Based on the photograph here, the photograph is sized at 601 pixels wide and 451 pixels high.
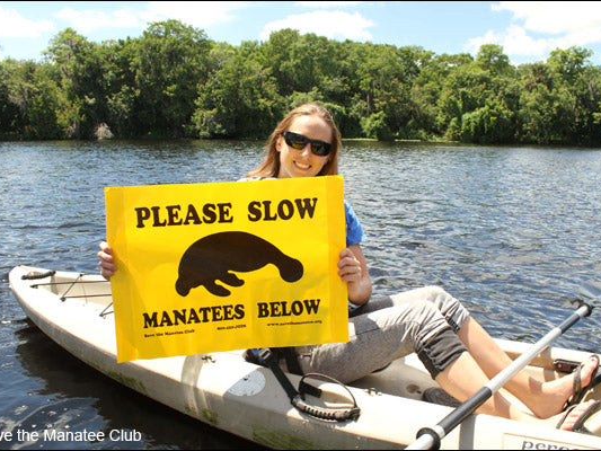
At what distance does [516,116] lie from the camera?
60.2 meters

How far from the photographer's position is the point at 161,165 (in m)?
26.5

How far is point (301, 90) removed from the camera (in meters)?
70.3

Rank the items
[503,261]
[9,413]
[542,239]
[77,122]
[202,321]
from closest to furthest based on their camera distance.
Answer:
[202,321], [9,413], [503,261], [542,239], [77,122]

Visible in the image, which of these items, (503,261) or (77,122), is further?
(77,122)

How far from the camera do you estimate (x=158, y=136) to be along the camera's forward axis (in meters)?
56.9

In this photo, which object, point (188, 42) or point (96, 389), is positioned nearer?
point (96, 389)

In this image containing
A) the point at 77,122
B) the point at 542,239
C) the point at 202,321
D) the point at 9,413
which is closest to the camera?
the point at 202,321

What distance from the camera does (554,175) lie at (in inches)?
1003

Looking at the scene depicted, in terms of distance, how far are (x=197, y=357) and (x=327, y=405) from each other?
3.39 feet

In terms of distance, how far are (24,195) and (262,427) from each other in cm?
1465

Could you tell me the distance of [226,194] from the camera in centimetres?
291

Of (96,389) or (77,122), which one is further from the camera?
(77,122)

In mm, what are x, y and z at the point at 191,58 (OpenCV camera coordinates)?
(-12374, -18935, 59752)

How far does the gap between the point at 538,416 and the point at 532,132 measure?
62.9 meters

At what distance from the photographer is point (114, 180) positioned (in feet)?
65.5

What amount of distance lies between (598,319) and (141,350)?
6255 millimetres

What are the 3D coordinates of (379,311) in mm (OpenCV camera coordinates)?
(469, 513, 3150)

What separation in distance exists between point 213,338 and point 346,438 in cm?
98

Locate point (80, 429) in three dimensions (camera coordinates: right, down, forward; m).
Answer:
(-1.67, 1.54, 4.00)

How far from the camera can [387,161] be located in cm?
3113

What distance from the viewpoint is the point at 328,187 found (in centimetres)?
291

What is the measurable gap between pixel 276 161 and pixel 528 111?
206 feet
